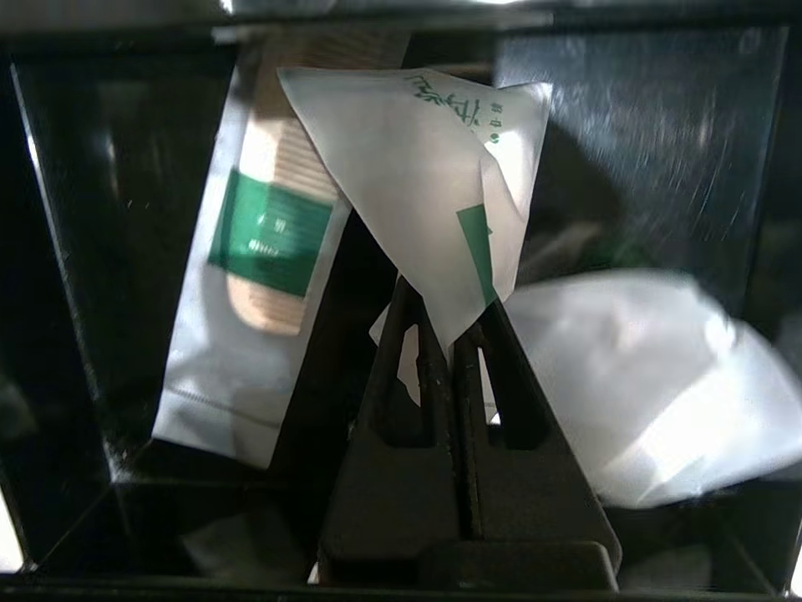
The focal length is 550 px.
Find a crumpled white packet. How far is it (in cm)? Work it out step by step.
Pixel: (664, 385)
Opposite edges: (620, 270), (724, 486)
Size in the image = √((724 − 620)² + (486 − 270)²) = 240 px
Real size ≈ 5.5 cm
Depth = focal length × real size ÷ size in the image = 550 × 5.5 ÷ 240 = 12.6 cm
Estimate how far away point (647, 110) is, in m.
0.130
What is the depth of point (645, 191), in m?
0.136
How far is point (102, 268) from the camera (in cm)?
16.0
